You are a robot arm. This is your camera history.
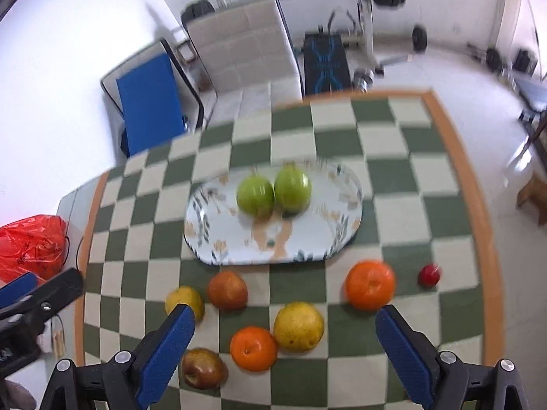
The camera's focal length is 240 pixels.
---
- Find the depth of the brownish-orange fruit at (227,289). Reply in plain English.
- The depth is 293mm.
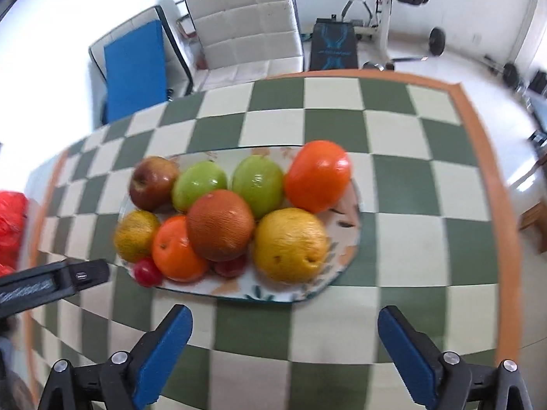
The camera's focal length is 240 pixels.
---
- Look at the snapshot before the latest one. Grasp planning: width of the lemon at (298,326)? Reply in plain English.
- 61mm, roughly.
